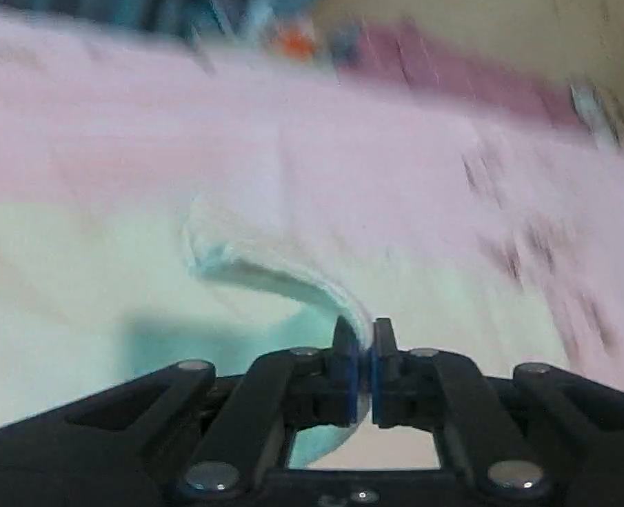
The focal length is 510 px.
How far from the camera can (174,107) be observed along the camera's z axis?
1.094ft

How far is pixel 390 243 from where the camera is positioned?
32.3cm

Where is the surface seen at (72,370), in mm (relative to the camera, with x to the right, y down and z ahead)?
(-96, 48, 186)

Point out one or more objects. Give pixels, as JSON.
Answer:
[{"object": "sleeve", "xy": [268, 263]}]

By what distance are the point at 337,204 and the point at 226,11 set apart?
1196 millimetres

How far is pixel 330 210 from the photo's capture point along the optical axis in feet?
1.07

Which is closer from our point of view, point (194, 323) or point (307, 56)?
point (194, 323)

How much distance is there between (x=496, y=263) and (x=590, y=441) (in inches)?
11.83

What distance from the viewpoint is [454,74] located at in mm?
1476

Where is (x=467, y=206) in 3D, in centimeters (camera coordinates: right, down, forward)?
(12.4, -3.7, 39.6)

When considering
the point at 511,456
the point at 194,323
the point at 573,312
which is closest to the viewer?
the point at 511,456

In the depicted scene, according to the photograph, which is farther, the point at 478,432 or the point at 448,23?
the point at 448,23

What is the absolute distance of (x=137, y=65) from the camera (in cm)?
35.2

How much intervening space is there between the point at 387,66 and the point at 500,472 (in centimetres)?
149.5

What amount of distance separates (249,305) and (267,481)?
0.595 ft

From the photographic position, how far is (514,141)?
53.1 centimetres

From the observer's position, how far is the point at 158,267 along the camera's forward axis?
241mm

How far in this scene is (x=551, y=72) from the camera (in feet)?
6.09
